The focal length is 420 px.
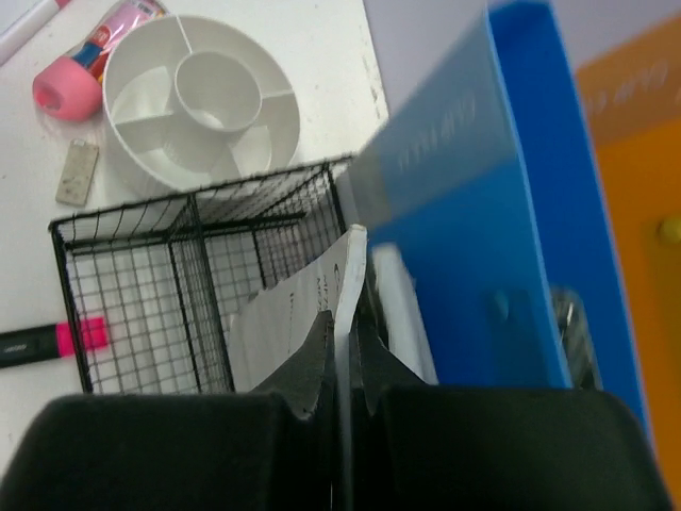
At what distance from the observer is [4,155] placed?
0.328 metres

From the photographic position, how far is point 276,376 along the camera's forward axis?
90mm

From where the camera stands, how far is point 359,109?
507mm

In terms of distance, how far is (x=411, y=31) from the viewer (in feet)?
1.565

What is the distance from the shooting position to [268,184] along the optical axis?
0.284 metres

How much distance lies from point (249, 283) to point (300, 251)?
0.193 feet

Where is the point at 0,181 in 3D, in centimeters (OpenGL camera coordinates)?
(-27.1, 6.0, -32.4)

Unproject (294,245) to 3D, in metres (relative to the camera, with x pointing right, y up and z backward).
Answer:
(-0.052, 0.013, -0.422)

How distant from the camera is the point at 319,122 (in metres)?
0.477

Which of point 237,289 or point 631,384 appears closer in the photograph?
point 631,384

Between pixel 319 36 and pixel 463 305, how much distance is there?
0.458m

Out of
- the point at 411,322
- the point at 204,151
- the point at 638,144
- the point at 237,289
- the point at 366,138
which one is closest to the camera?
the point at 411,322

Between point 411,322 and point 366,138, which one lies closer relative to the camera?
point 411,322

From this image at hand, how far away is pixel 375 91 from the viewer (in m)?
0.523

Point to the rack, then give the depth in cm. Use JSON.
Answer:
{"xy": [139, 299], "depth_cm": 35.7}

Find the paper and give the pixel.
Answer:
(288, 331)

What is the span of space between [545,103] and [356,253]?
0.067 metres

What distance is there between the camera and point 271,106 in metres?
0.355

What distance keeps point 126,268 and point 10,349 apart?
9.8 cm
